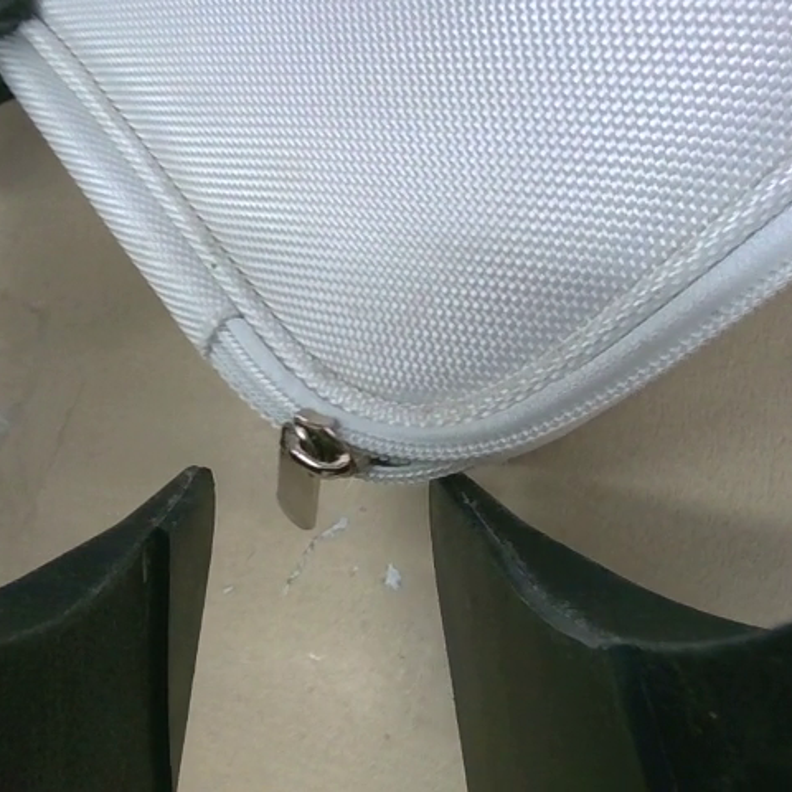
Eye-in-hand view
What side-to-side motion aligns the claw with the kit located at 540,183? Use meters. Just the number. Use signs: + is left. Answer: -0.033
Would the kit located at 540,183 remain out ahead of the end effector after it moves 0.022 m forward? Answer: no
